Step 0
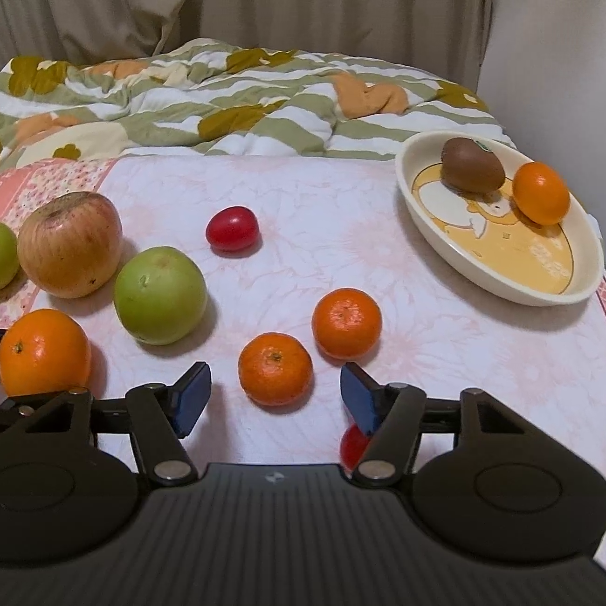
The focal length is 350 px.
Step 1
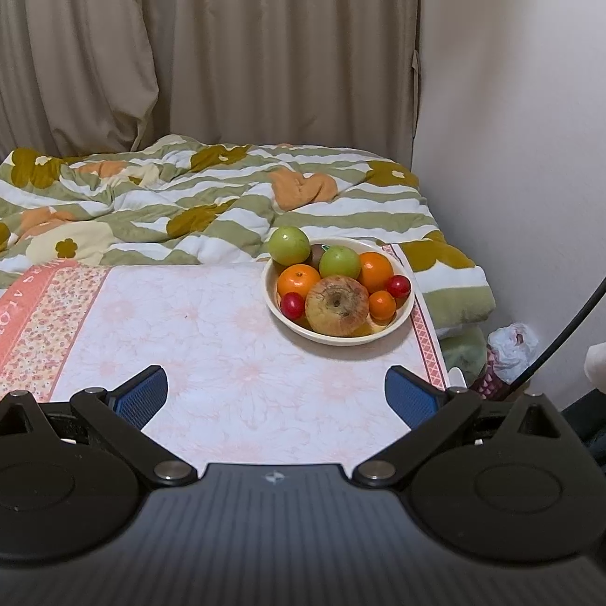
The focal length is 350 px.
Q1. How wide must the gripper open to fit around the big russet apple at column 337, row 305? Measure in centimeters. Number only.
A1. 7.1

